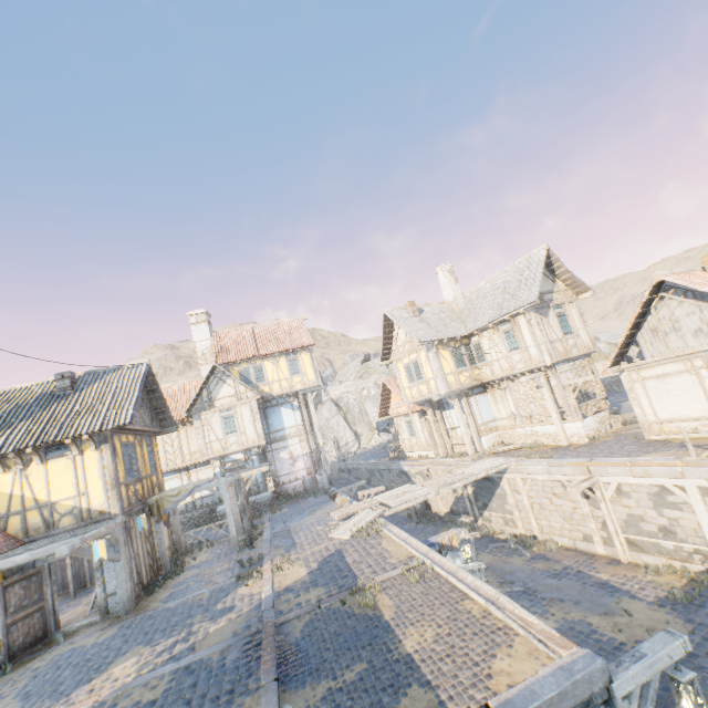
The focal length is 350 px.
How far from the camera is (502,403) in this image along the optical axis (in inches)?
826

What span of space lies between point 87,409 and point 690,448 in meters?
19.9

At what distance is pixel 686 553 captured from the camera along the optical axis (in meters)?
11.0

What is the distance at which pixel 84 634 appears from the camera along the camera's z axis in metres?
10.5

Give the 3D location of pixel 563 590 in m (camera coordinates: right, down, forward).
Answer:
(6.99, 7.87, 11.80)

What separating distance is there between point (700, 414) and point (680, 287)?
469 centimetres

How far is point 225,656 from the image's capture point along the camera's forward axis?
733cm

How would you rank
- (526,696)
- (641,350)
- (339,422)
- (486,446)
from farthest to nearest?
(339,422) > (486,446) > (641,350) > (526,696)

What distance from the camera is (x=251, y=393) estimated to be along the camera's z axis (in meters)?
24.1

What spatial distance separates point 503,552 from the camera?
1545 cm

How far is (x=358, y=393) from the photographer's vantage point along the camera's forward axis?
63.8 meters

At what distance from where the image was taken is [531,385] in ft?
62.5

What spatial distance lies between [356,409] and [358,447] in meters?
6.76

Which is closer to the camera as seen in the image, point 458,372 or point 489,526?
point 489,526

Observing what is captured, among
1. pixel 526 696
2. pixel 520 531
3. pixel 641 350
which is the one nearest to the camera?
pixel 526 696

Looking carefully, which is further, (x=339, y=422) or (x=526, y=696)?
(x=339, y=422)

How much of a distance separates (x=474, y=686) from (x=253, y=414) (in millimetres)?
20487

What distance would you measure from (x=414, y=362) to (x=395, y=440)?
46.7 ft

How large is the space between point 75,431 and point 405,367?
16812 mm

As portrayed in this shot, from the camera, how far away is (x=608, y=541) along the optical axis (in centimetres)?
1302

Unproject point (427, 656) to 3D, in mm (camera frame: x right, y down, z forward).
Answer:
(1200, 4934, 5773)

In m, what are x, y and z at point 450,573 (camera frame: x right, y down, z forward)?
(2.21, 5.01, 8.08)

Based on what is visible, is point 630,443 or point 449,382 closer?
point 630,443
